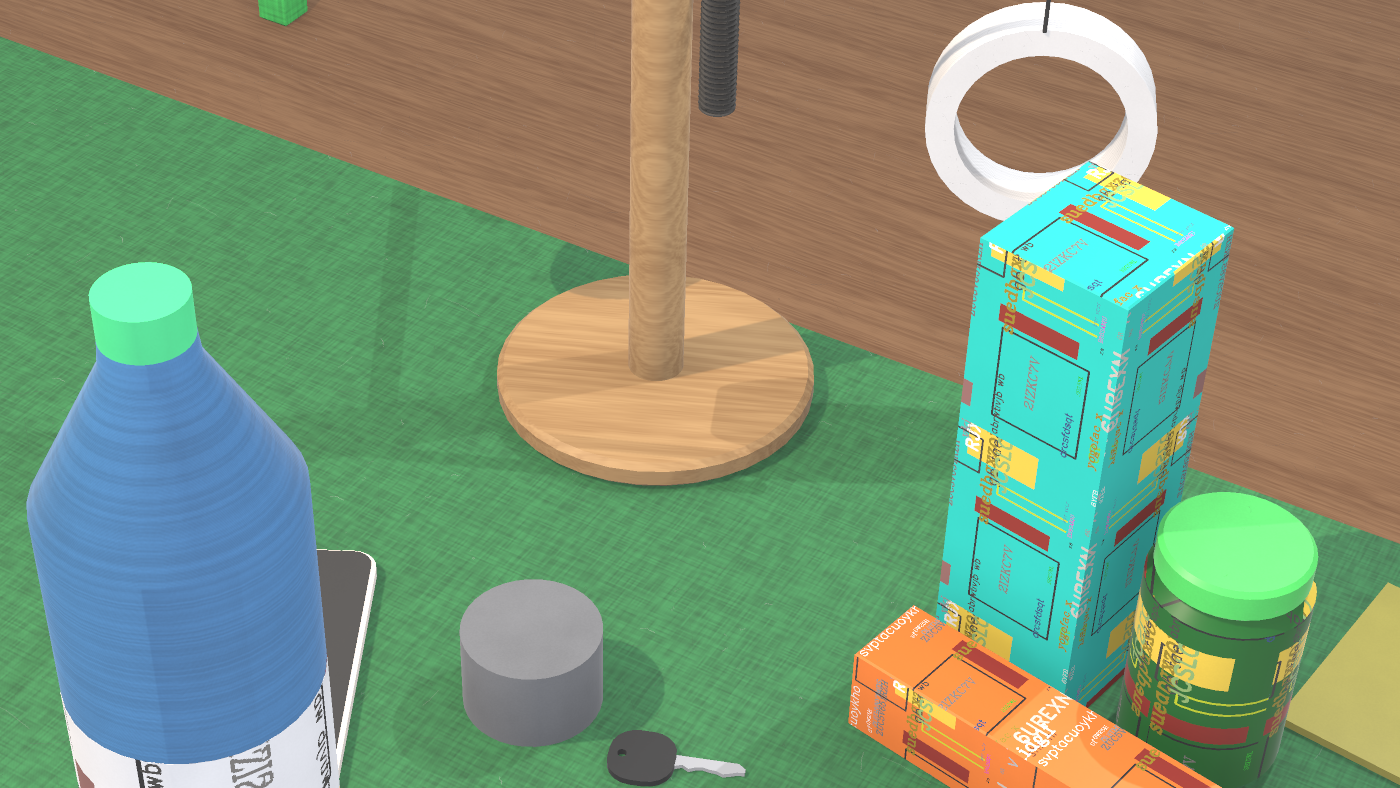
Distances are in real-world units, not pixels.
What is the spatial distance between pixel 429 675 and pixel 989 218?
1508 millimetres

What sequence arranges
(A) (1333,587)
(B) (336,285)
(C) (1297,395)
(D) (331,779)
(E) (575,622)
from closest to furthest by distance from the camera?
(D) (331,779)
(E) (575,622)
(A) (1333,587)
(B) (336,285)
(C) (1297,395)

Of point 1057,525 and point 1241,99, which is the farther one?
point 1241,99

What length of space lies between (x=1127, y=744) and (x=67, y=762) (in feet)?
1.393

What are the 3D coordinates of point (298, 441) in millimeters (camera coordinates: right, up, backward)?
(-188, -22, -1163)

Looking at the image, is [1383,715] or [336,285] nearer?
[1383,715]

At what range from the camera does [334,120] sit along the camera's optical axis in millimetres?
2578

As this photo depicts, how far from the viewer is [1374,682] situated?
41.38 inches

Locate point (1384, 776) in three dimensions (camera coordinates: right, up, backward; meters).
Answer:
(0.280, -0.157, -1.014)

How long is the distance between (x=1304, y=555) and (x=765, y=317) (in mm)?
351

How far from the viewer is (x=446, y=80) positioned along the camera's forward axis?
104.13 inches

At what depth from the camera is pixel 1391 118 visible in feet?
8.641

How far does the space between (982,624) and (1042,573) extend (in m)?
0.050

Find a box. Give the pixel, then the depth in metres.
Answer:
(1076, 420), 0.932 metres

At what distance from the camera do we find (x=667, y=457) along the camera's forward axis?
1.139 m

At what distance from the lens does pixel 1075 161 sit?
255.3 cm

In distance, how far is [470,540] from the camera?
1.112 meters

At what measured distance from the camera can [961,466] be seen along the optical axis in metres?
0.988
